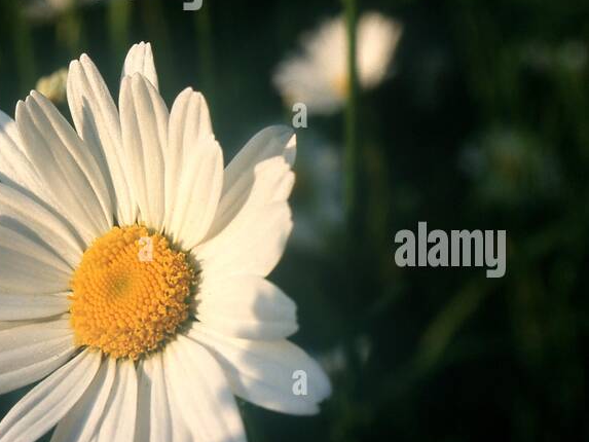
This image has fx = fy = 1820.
From this vantage point, how far off is the yellow pollen disc at column 130, row 293? No need to be exact.
About 21 cm.
From this vantage point, how far off is the white daisy at column 114, row 297? No need to be exact.
About 21 cm.
From this vantage point, how far off is the surface at column 62, row 143? No need to be exact.
About 21 cm.
From this vantage point, how far off is the surface at column 401, row 145? No need to be exact.
About 46 cm.
From this vantage point, how far off is the surface at column 63, row 309? No need to be exact.
About 21 cm.
From this vantage point, how far off is the surface at column 551, row 431? No need to be exact.
About 34 cm.
dist the surface at column 63, row 309 to the white daisy at column 114, row 297? No need to be exact.
About 1 cm.
how far is the yellow pollen disc at column 130, row 293 from the surface at column 401, row 145 in real life
No need to be exact.
About 26 cm.
